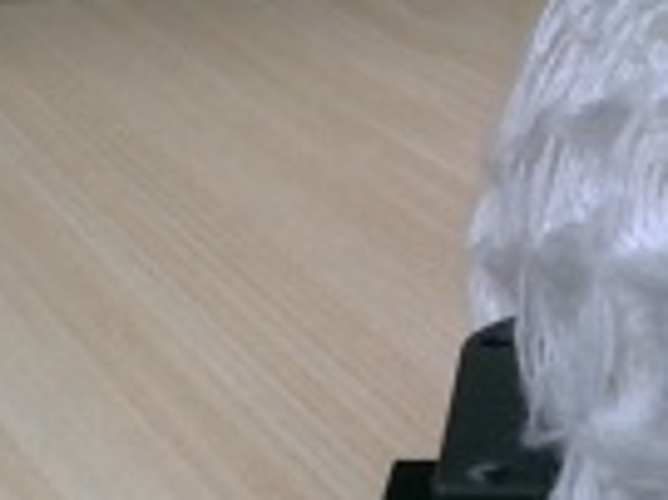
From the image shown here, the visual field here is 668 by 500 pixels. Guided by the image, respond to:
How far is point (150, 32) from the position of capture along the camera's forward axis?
26.8 cm

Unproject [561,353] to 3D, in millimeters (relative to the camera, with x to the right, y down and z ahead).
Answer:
(17, 8, 80)

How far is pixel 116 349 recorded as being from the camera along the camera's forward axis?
0.679 ft

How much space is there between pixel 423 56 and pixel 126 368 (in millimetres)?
93

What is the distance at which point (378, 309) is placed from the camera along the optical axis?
0.198 metres

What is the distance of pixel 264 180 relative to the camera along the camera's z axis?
227mm

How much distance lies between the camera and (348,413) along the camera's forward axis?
184 millimetres

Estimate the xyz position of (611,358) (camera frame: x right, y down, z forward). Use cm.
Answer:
(1.9, 0.8, 7.3)

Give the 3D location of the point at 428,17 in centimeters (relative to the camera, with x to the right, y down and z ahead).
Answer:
(2.2, -5.3, 24.9)

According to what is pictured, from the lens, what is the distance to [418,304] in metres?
0.196

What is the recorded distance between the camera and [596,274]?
7.5cm

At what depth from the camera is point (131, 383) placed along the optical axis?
7.91 inches

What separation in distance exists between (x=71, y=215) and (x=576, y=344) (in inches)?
6.76

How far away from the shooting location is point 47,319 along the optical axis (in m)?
0.216

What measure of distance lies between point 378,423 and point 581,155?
10.9cm

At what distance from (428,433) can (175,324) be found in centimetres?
5.6
